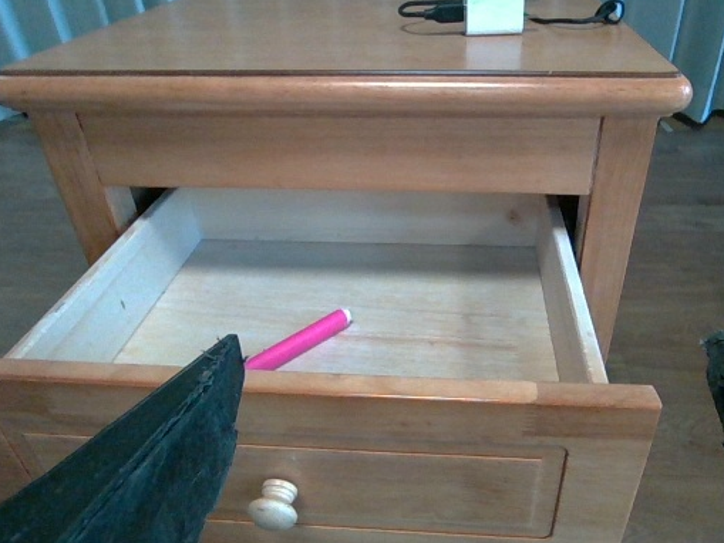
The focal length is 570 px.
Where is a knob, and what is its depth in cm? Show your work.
Position in the image: (273, 513)
Edges: (272, 479), (272, 529)
Size in pixels = 529 - 479 = 50 px
Physical size: about 2.4 cm
Distance = focal length * physical size / size in pixels = 570 * 2.4 / 50 = 27.4 cm
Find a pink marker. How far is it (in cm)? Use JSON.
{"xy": [273, 357], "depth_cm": 40.7}
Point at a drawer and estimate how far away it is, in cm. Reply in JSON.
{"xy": [457, 425], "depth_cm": 25.6}
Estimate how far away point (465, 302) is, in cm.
46.7
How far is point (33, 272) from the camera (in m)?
1.035
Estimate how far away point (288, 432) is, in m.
0.269
